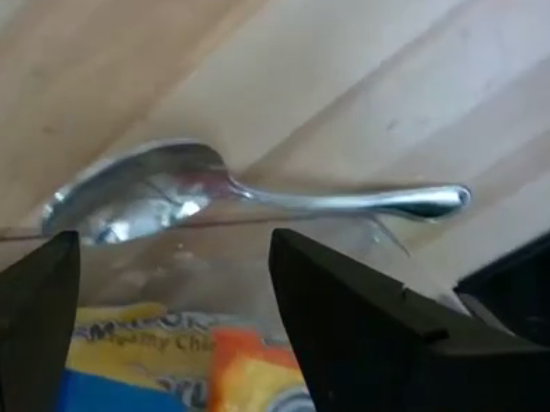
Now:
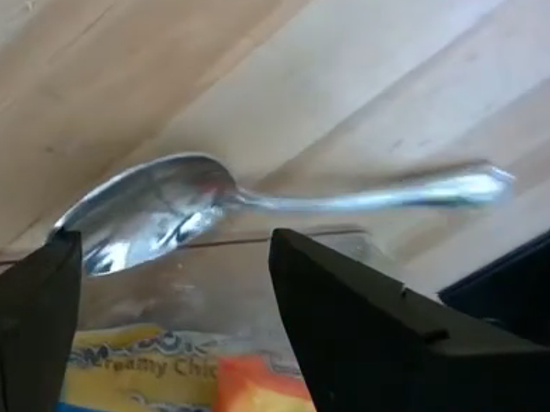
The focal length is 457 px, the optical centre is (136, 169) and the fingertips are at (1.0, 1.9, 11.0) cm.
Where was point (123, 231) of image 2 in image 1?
[120, 211]
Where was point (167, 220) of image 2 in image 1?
[162, 205]
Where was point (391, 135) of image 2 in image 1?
[387, 114]
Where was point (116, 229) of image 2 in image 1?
[114, 210]
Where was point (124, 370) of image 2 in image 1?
[128, 344]
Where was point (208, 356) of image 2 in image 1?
[208, 332]
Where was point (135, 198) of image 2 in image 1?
[129, 185]
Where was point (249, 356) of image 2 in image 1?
[245, 332]
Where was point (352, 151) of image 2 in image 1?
[349, 129]
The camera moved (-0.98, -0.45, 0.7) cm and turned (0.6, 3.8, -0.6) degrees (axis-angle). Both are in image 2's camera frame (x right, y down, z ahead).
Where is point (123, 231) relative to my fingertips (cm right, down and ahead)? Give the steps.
In image 1: (120, 211)
Lens distortion: small
Corrected for the turn = (120, 211) rotated by (-0.6, -3.8, 0.6) degrees = (89, 216)
Parallax in x = 89 - 123 = -34 px
Pixels from centre = 89 - 136 = -47 px
Depth = (focal length · move right - pixels from centre · move ahead) / parallax = (457 · (-0.98) - (-47) · 0.7) / (-34) = (-447.86 - (-32.9)) / (-34) = -414.96 / (-34) = 12.2 cm
Right of the camera = (x - centre x) · depth / focal length = (123 - 136) · 12.2 / 457 = -0.3 cm
Down from the camera = (y - centre y) · depth / focal length = (231 - 169) · 12.2 / 457 = 1.7 cm
Offset = (right, down, depth) - fingertips = (-0.3, 1.7, 12.2) - (1.0, 1.9, 11.0) = (-1.3, -0.2, 1.2) cm
Would the fingertips close on that exact spot? maybe
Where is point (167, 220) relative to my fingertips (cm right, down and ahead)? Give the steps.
In image 1: (162, 205)
Lens distortion: small
Corrected for the turn = (162, 205) rotated by (-0.6, -3.8, 0.6) degrees = (131, 210)
Parallax in x = 131 - 167 = -36 px
Pixels from centre = 131 - 136 = -5 px
Depth = (focal length · move right - pixels from centre · move ahead) / parallax = (457 · (-0.98) - (-5) · 0.7) / (-36) = (-447.86 - (-3.5)) / (-36) = -444.36 / (-36) = 12.3 cm
Right of the camera = (x - centre x) · depth / focal length = (167 - 136) · 12.3 / 457 = 0.8 cm
Down from the camera = (y - centre y) · depth / focal length = (220 - 169) · 12.3 / 457 = 1.4 cm
Offset = (right, down, depth) - fingertips = (0.8, 1.4, 12.3) - (1.0, 1.9, 11.0) = (-0.2, -0.5, 1.3) cm
Would the fingertips close on that exact spot? maybe
